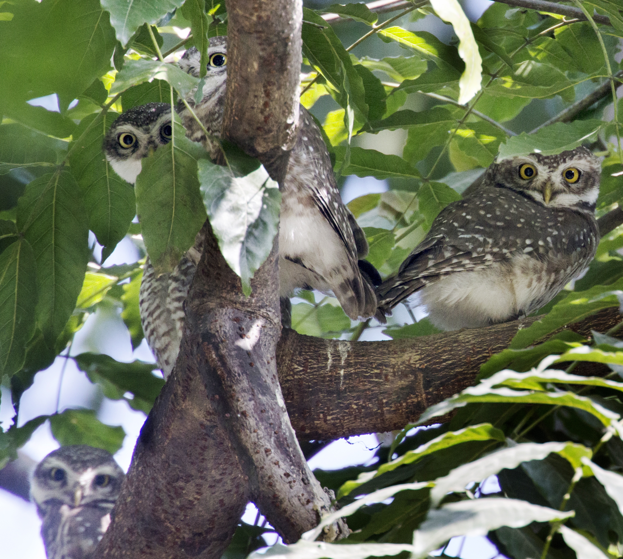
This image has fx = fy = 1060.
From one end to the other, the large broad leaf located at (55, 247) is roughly 110 millimetres.
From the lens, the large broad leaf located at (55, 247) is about 676 millimetres away.
